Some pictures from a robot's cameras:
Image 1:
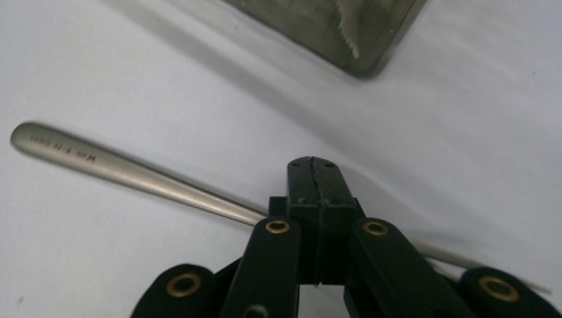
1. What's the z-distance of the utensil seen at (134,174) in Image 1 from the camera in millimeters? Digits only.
113
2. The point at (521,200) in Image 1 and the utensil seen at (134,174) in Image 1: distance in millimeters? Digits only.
153
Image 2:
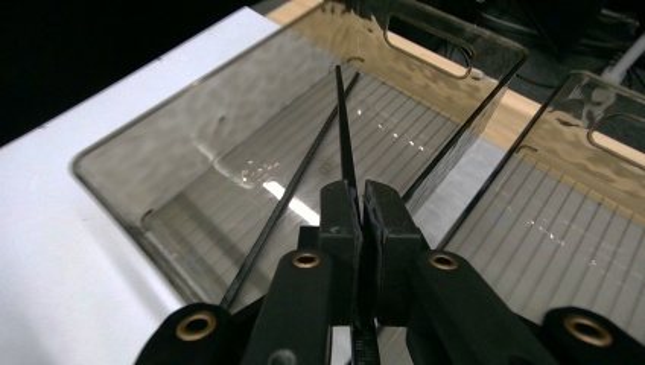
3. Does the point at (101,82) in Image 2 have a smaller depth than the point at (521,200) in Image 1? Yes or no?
No.
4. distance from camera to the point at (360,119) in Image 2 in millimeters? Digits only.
294
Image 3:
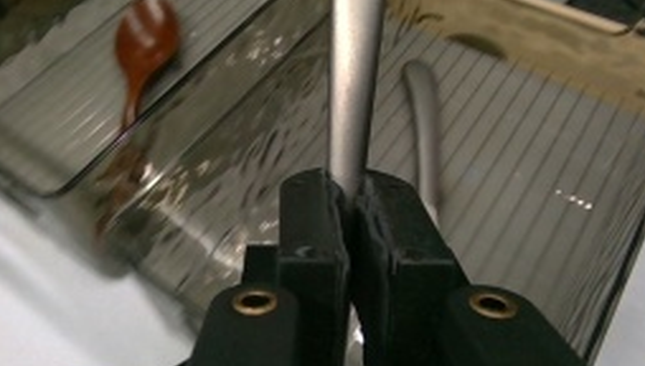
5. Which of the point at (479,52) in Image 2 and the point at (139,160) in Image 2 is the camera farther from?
point at (479,52) in Image 2
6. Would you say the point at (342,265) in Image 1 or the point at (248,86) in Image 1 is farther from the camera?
point at (248,86) in Image 1
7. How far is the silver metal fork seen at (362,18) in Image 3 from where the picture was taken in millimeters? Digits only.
89
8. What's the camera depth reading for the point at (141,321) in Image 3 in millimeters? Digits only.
249
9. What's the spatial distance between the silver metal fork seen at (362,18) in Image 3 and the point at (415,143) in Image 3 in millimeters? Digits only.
218
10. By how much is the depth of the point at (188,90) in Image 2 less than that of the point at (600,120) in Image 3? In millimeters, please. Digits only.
97
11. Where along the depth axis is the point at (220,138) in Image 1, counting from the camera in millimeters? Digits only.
117
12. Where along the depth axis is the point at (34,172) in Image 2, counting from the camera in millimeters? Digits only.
274
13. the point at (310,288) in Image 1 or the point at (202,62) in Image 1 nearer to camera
point at (310,288) in Image 1
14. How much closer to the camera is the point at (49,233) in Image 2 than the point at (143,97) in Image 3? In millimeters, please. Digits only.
83
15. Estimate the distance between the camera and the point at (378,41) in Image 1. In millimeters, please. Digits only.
97
